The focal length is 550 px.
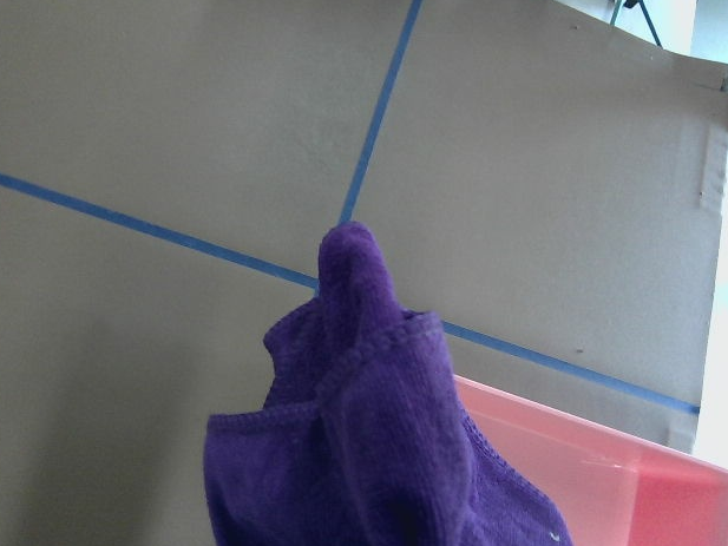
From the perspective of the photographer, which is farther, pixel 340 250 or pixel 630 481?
pixel 630 481

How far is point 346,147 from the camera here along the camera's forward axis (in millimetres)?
525

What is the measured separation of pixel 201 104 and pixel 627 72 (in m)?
0.468

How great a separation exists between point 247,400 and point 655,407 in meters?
0.396

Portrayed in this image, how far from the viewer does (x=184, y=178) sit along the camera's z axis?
484 mm

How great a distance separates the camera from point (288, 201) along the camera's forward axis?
19.74 inches

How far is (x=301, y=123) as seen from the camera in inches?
20.46

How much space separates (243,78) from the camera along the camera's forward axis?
51.6cm

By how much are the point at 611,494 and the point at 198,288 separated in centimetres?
42.0

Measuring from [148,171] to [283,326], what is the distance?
0.348 meters

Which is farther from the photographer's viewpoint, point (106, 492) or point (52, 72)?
point (52, 72)

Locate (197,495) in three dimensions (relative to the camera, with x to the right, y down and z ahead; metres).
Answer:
(-0.133, 0.178, 0.434)

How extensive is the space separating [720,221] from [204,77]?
1.856 feet

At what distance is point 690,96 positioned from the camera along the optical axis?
632mm

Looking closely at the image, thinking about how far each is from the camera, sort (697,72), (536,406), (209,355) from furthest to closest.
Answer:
1. (697,72)
2. (209,355)
3. (536,406)

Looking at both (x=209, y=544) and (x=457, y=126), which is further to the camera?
(x=457, y=126)

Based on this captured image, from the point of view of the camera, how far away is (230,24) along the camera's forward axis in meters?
0.524

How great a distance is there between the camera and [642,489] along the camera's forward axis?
1.663 feet

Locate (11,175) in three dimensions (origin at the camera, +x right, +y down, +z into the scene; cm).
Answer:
(-29.4, -8.2, 45.2)

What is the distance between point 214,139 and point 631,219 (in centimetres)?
43.3

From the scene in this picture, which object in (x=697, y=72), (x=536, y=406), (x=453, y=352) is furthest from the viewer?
(x=697, y=72)

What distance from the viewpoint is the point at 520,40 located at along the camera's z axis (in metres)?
0.596

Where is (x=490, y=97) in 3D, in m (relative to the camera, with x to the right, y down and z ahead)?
(0.132, -0.184, 0.573)
